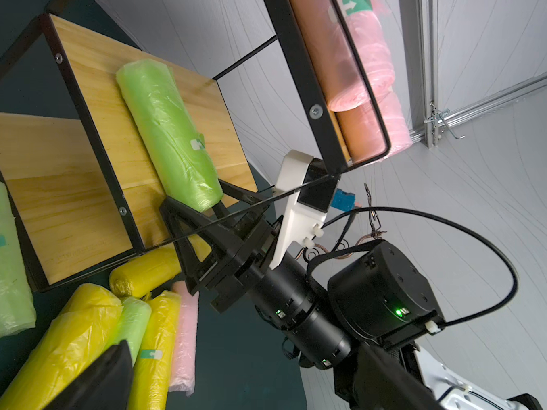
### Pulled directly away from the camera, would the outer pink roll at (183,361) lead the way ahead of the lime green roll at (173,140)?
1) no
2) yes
2

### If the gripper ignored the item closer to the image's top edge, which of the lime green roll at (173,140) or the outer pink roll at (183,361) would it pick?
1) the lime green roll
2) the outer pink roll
2

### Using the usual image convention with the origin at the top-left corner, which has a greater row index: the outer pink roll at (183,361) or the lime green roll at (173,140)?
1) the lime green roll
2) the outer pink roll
2

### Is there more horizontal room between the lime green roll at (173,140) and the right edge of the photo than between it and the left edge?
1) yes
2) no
1

